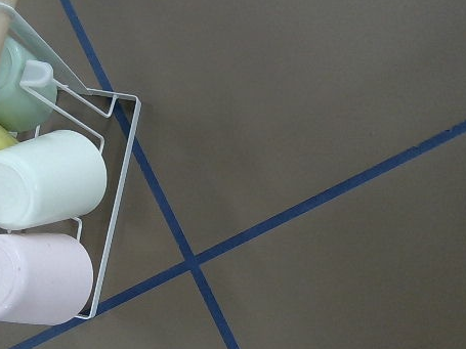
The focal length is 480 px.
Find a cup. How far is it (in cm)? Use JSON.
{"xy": [32, 277], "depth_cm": 32.2}
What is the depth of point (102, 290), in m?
0.471
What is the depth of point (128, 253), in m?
0.473
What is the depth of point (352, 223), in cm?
43.9
